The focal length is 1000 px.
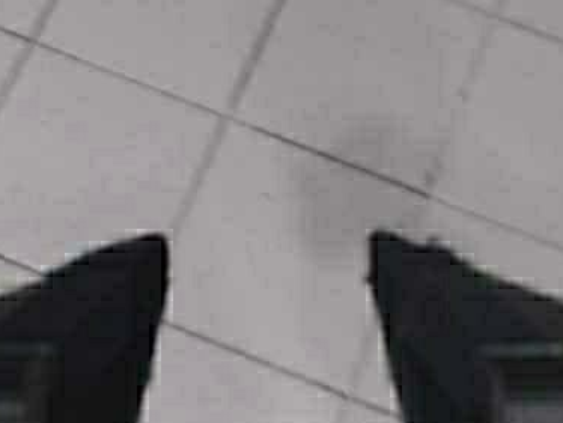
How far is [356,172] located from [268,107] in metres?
0.142

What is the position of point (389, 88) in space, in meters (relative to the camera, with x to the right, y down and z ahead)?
(0.142, -0.163, 1.322)

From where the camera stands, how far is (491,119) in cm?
131.7

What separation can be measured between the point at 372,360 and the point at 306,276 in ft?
0.434

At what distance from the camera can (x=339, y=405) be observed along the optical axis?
1.216 meters

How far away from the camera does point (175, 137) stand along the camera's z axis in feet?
4.230

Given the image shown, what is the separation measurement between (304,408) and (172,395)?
16.1cm

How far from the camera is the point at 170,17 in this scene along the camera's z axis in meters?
1.327

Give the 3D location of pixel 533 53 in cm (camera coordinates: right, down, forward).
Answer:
(33.8, -21.2, 134.4)

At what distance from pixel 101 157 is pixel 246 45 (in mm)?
241

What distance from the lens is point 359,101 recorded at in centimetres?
131.7

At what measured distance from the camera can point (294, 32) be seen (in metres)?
1.337

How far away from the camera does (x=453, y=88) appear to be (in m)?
1.328

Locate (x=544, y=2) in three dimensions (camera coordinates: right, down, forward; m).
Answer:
(0.358, -0.286, 1.369)

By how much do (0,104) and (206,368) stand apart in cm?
42.9

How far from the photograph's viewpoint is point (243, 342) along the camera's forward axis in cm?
122.9

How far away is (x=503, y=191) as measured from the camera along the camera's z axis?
50.81 inches

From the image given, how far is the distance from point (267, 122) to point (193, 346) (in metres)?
0.306
